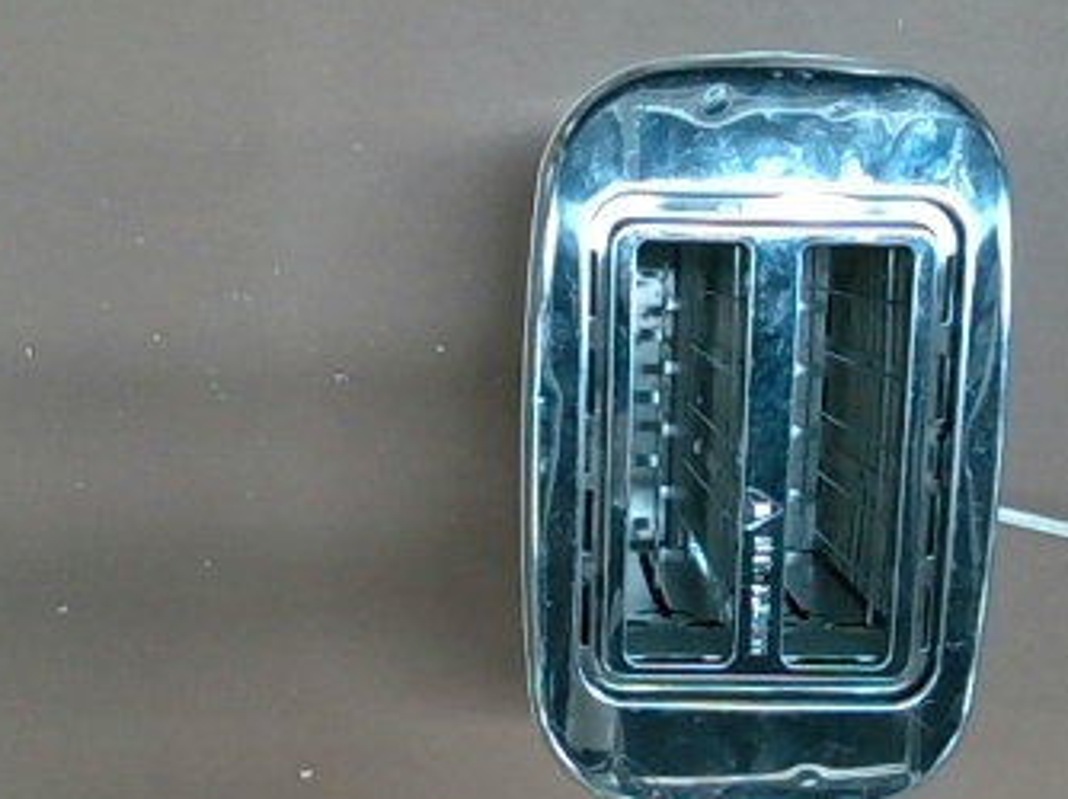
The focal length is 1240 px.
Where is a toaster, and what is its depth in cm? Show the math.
Location: (769, 480)
Opposite edges: (526, 429), (1002, 449)
Size in the image = √((1002 − 526)² + (449 − 429)²) = 476 px
Real size ≈ 15.5 cm
Depth = focal length × real size ÷ size in the image = 1240 × 15.5 ÷ 476 = 40.4 cm
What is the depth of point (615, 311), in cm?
39.2
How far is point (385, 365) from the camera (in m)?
0.573
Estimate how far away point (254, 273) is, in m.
0.566
